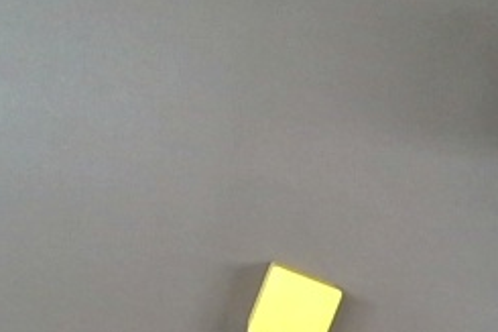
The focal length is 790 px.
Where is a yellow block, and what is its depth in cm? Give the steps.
Pixel: (291, 316)
Edge pixels: (256, 297), (330, 326)
Size in pixels = sqrt((330 - 256)^2 + (326 - 297)^2) = 79 px
Real size ≈ 5.3 cm
Distance from the camera = focal length * real size / size in pixels = 790 * 5.3 / 79 = 53.0 cm
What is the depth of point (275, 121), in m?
0.559
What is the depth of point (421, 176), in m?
0.564
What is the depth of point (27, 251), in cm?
56.8
